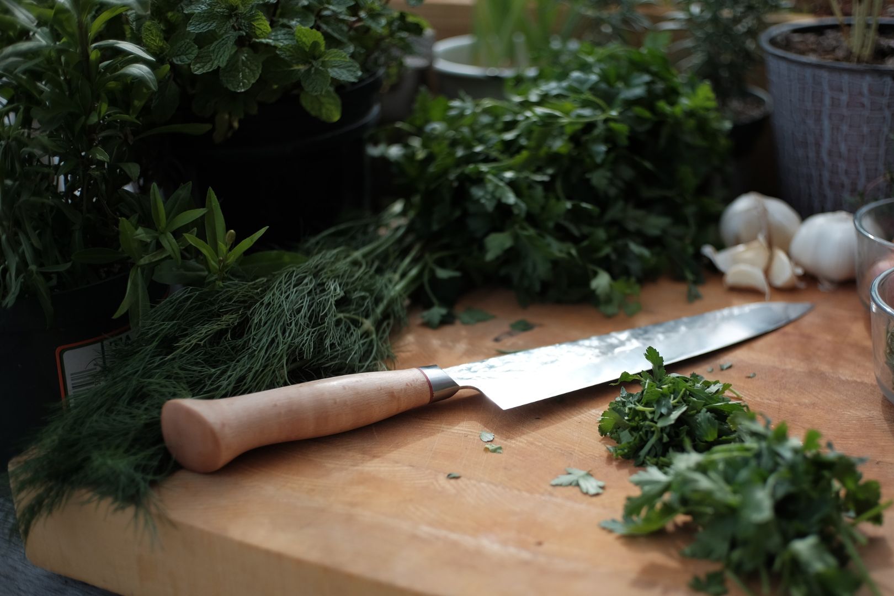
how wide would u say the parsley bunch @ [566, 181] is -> 19.0 cm.
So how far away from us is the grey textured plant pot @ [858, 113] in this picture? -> 67.0 cm.
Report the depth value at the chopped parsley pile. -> 43.6 cm.
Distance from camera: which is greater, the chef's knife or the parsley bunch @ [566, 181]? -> The parsley bunch.
